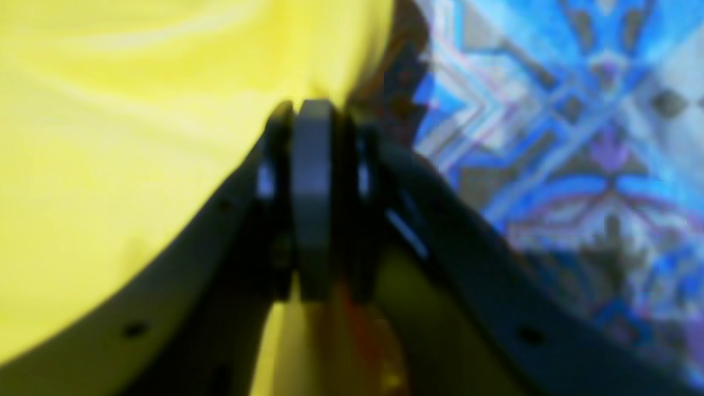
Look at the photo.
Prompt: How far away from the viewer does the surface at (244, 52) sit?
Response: 14.7cm

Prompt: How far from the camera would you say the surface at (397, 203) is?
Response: 8.5cm

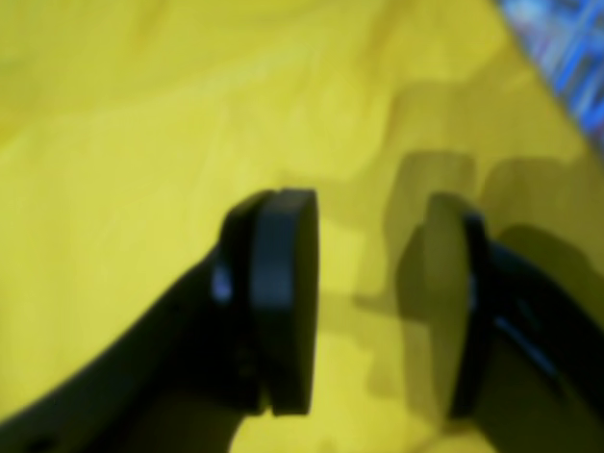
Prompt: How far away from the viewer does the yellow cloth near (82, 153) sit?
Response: 23.1cm

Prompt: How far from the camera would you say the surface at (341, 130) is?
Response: 18.8cm

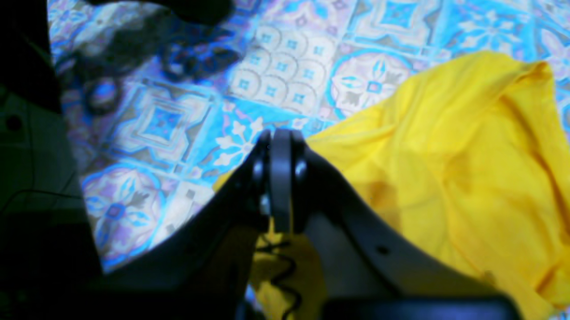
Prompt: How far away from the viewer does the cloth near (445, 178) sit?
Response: 18.3cm

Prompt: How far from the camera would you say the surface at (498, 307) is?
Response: 3.8cm

